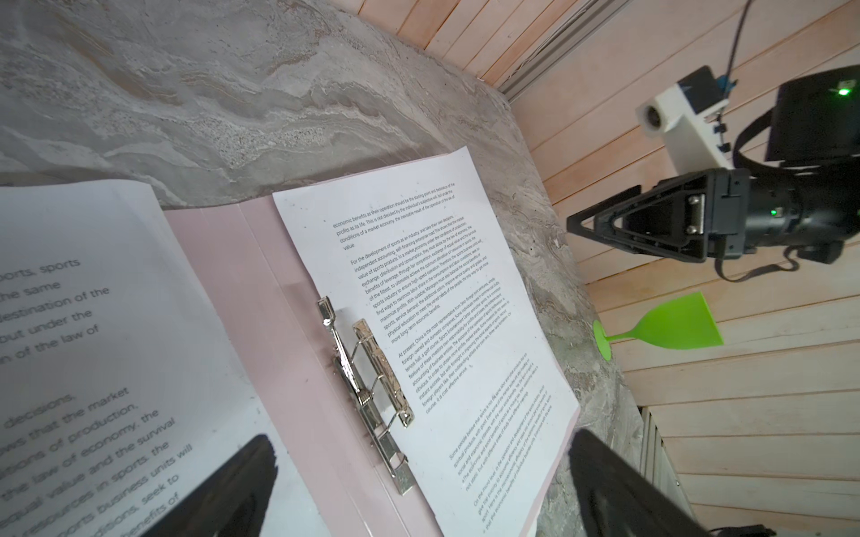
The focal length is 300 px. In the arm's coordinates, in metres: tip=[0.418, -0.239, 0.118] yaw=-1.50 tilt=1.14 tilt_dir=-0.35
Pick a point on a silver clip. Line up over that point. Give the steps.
Silver clip: pixel (366, 399)
Spot straight below the gripper: (293, 455)
Error right in the image ≈ 0.036 m
Error up in the image ≈ 0.029 m
Image right, in the arm's axes = (cos(yaw), sin(yaw)) = (cos(-1.50), sin(-1.50)) = (0.071, -0.997)
Image up, in the arm's axes = (-sin(yaw), cos(yaw)) = (0.997, 0.071)
Move = error right * image right + error up * image up = 0.036 * (0.071, -0.997) + 0.029 * (0.997, 0.071) = (0.031, -0.034) m
Goal = tip + move = (0.418, -0.239) + (0.031, -0.034) = (0.449, -0.273) m
Length of the move = sqrt(0.031^2 + (-0.034)^2) = 0.046 m
Already lined up (within 0.02 m)? 0.046 >= 0.02, so no
